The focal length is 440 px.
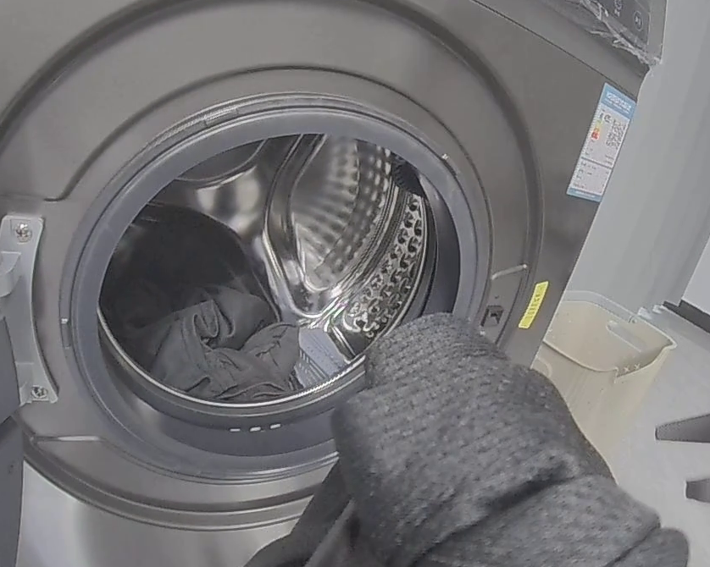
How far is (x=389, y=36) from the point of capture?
24.3 centimetres

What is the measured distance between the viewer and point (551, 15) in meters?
0.27

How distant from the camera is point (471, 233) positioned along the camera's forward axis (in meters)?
0.35

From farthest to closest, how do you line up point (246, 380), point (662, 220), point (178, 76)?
point (662, 220), point (246, 380), point (178, 76)

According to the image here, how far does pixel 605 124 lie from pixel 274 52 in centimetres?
30.8

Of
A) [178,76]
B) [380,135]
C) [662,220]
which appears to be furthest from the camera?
[662,220]

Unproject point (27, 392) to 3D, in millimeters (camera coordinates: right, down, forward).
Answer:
(-211, 74, 251)

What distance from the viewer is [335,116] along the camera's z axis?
0.25 meters

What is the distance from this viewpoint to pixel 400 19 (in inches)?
9.36

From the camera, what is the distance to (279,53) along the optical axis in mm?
227

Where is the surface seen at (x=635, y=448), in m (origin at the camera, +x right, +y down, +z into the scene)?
(0.712, 0.453, 0.981)

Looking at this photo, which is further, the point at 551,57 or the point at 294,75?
the point at 551,57

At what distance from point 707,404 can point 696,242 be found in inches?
40.94

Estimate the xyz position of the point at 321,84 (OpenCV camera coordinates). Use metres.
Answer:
(-0.022, -0.118, 0.247)

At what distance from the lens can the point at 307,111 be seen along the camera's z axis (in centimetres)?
24.6

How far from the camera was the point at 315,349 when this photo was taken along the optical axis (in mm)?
591

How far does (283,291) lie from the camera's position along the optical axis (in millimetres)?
633

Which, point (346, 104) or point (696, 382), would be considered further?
point (696, 382)

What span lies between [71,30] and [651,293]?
2291 mm

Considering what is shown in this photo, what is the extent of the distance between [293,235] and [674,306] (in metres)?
2.41

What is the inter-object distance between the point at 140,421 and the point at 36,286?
0.13 metres

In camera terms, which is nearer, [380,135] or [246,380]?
[380,135]

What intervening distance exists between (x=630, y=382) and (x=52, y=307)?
85.4 centimetres
